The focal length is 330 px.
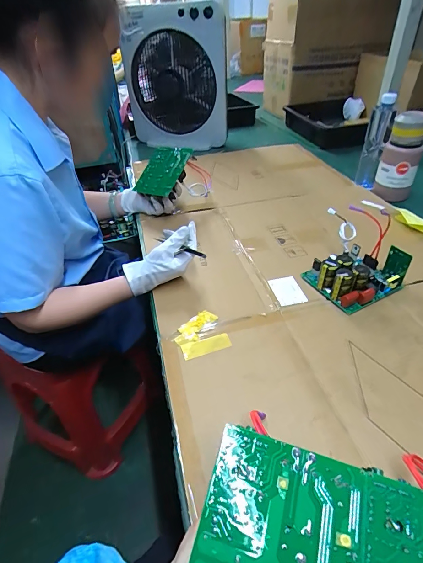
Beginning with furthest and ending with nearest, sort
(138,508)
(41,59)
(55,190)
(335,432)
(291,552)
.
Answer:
(138,508)
(55,190)
(41,59)
(335,432)
(291,552)

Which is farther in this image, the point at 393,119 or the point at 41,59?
the point at 393,119

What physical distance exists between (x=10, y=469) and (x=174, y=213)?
3.109 ft

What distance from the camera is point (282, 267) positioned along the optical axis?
653 mm

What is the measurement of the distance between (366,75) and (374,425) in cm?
157.6

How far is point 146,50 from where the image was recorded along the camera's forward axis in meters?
1.25

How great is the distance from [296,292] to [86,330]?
440 mm

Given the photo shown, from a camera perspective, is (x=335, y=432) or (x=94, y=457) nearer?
(x=335, y=432)

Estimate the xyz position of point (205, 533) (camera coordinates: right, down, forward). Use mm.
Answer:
(-5, 190, 247)

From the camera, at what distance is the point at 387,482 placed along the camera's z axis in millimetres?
272

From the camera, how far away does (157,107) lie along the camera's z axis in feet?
4.56

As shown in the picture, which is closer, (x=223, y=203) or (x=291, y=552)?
(x=291, y=552)

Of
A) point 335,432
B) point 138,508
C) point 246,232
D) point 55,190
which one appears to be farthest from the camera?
point 138,508

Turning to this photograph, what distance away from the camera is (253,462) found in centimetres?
27.4

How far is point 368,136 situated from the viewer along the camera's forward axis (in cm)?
88.6

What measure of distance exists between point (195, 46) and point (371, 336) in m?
1.16

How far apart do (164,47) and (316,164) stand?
733 mm

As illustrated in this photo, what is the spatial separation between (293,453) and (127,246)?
853 mm

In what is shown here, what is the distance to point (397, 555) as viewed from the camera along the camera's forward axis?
0.25 meters

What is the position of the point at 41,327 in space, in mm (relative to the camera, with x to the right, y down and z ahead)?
(-295, 80, 574)

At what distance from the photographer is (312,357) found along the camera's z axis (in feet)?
1.58

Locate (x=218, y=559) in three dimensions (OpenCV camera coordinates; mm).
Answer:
(5, 203, 240)

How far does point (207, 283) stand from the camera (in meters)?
0.63
